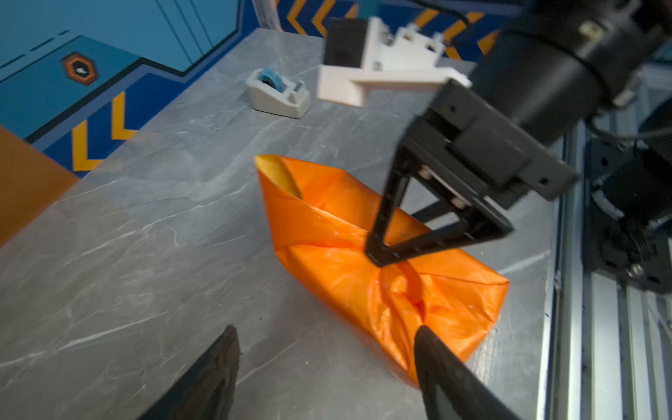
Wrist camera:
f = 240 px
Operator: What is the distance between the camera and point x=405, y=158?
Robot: 120 mm
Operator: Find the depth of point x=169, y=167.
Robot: 413 mm
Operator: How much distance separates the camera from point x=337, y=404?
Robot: 224 mm
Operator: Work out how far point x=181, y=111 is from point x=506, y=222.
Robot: 585 mm
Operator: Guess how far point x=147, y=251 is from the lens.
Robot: 331 mm
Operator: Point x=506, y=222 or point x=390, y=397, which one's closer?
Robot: point x=506, y=222
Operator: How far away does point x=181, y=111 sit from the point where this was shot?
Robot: 496 mm
